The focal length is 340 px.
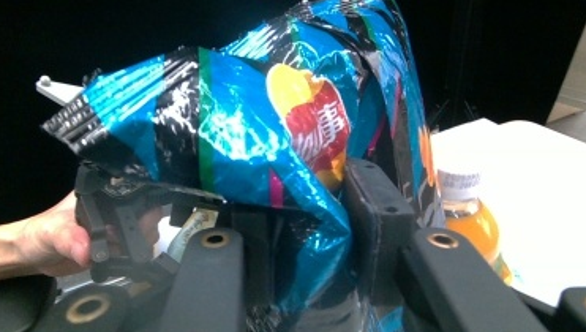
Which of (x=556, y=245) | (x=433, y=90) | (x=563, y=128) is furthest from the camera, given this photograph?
(x=563, y=128)

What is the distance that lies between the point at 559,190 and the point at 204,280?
45.4 cm

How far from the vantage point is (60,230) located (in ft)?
0.779

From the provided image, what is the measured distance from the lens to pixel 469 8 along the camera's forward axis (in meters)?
1.240

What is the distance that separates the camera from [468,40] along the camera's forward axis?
4.233 ft

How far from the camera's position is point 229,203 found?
0.274 ft

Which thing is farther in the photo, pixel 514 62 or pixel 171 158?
pixel 514 62

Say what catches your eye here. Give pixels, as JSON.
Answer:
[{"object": "crumpled foil", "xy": [291, 141]}]

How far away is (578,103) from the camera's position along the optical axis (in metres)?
1.414

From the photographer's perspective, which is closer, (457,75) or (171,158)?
(171,158)

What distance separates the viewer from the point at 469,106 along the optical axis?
4.626 feet

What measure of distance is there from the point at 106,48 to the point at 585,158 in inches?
43.94

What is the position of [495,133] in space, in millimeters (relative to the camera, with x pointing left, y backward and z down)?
(-289, -503, -47)

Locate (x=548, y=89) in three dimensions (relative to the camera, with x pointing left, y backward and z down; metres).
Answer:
(-0.825, -1.139, -0.248)

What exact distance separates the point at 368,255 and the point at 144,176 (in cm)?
5.6

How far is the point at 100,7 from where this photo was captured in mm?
930

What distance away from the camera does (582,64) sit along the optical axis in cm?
136.4
